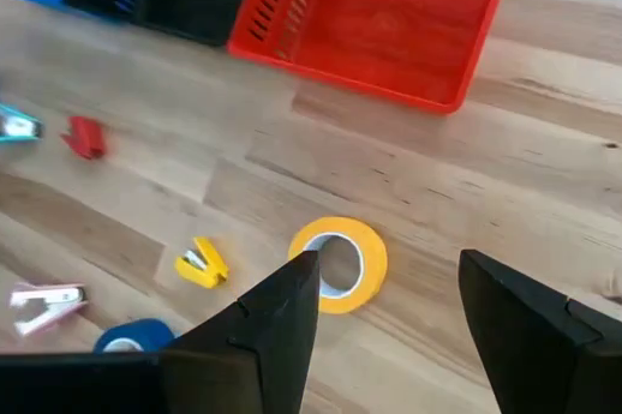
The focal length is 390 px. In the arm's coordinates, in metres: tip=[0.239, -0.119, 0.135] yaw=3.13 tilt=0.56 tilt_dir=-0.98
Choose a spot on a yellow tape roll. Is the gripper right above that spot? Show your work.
Yellow tape roll: pixel (339, 301)
Where the gripper would land: (449, 248)
Offset right in the image ≈ -0.066 m
Offset up in the image ≈ -0.034 m
Image right, in the arm's axes = (cos(yaw), sin(yaw)) = (cos(3.13), sin(3.13)) = (-1.000, 0.012)
Image up, in the arm's axes = (-sin(yaw), cos(yaw)) = (-0.012, -1.000)
Move = offset right × image right + offset up × image up = -0.066 × (-1.000, 0.012) + (-0.034) × (-0.012, -1.000) = (0.066, 0.033) m
New position = tip + move = (0.239, -0.119) + (0.066, 0.033) = (0.305, -0.086) m
Length of the move = √(0.066² + 0.033²) = 0.074 m
Lined up (within 0.02 m)? 0.074 ≥ 0.02, so no
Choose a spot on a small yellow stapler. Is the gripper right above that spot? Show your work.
Small yellow stapler: pixel (199, 265)
Where the gripper would land: (449, 248)
Offset right in the image ≈ -0.180 m
Offset up in the image ≈ -0.016 m
Image right, in the arm's axes = (cos(yaw), sin(yaw)) = (cos(3.13), sin(3.13)) = (-1.000, 0.012)
Image up, in the arm's axes = (-sin(yaw), cos(yaw)) = (-0.012, -1.000)
Move = offset right × image right + offset up × image up = -0.180 × (-1.000, 0.012) + (-0.016) × (-0.012, -1.000) = (0.180, 0.014) m
New position = tip + move = (0.239, -0.119) + (0.180, 0.014) = (0.419, -0.105) m
Length of the move = √(0.180² + 0.014²) = 0.181 m
Lined up (within 0.02 m)? 0.181 ≥ 0.02, so no
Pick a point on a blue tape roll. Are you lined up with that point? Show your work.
Blue tape roll: pixel (143, 335)
Where the gripper would land: (449, 248)
Offset right in the image ≈ -0.222 m
Offset up in the image ≈ -0.069 m
Image right, in the arm's axes = (cos(yaw), sin(yaw)) = (cos(3.13), sin(3.13)) = (-1.000, 0.012)
Image up, in the arm's axes = (-sin(yaw), cos(yaw)) = (-0.012, -1.000)
Move = offset right × image right + offset up × image up = -0.222 × (-1.000, 0.012) + (-0.069) × (-0.012, -1.000) = (0.223, 0.066) m
New position = tip + move = (0.239, -0.119) + (0.223, 0.066) = (0.462, -0.053) m
Length of the move = √(0.223² + 0.066²) = 0.233 m
Lined up (within 0.02 m)? 0.233 ≥ 0.02, so no
